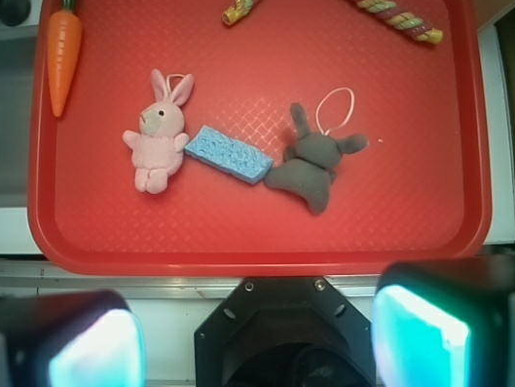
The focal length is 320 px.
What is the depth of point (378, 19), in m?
0.320
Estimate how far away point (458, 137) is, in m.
0.315
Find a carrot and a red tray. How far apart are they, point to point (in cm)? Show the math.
Carrot: pixel (62, 50), depth ≈ 29.6 cm
Red tray: pixel (257, 240), depth ≈ 30.5 cm
Difference across the image ≈ 26.2 cm
Depth difference = 30.5 - 29.6 = 0.9 cm
Straight-line distance = √(difference across the image² + depth difference²) = √(26.2² + 0.9²) = 26.2 cm
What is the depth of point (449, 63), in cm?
31.9
